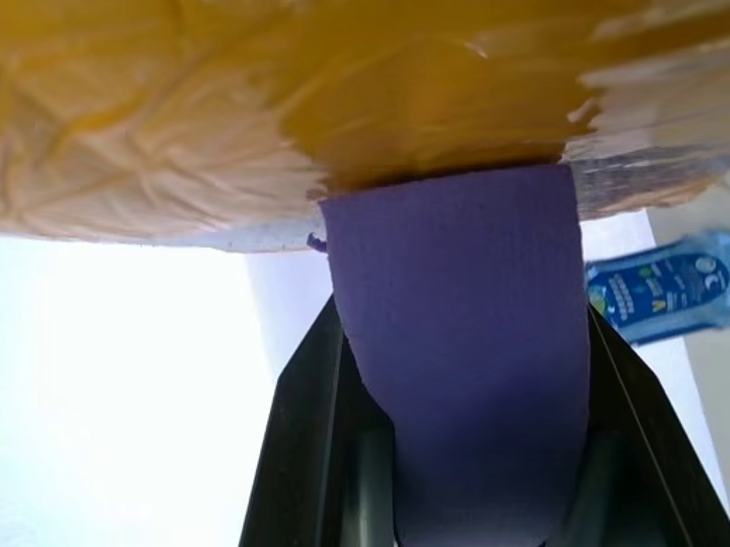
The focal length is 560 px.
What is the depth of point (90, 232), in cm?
8.2
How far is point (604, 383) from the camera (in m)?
0.067
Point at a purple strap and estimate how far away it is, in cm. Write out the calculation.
Pixel: (456, 269)
Endpoints: (363, 379), (587, 348)
Span in the image = sqrt((587 - 363)^2 + (379 - 348)^2) = 226 px
Physical span: about 2.5 cm
Distance from the camera = focal length * physical span / span in the image = 560 * 2.5 / 226 = 6.2 cm
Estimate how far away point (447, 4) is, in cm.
4.1
